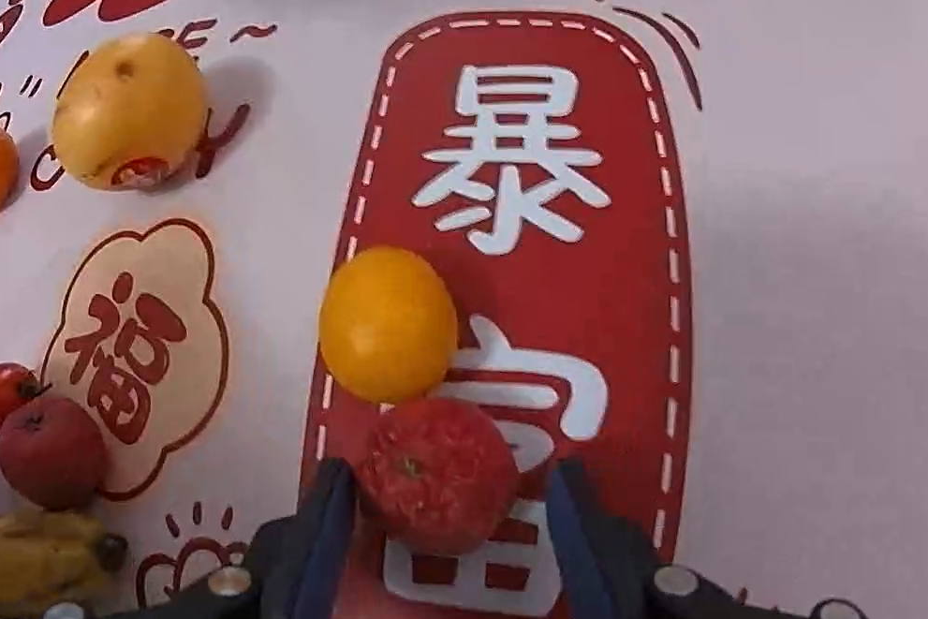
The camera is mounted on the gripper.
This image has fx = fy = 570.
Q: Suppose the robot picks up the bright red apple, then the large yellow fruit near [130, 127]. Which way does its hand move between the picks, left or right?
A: Left
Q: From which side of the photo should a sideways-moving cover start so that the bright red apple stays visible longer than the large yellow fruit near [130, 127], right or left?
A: Left
